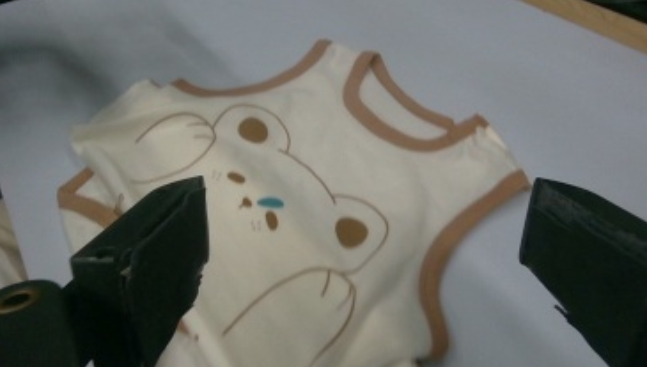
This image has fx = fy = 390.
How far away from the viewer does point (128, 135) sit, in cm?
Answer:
Maybe 29.2 centimetres.
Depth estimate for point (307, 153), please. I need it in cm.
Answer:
The camera is 28.1 centimetres from point (307, 153).
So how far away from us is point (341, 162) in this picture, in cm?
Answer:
27.4 centimetres, roughly.
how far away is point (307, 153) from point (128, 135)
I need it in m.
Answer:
I get 0.138 metres.
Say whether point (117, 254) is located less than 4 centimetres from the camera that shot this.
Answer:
no
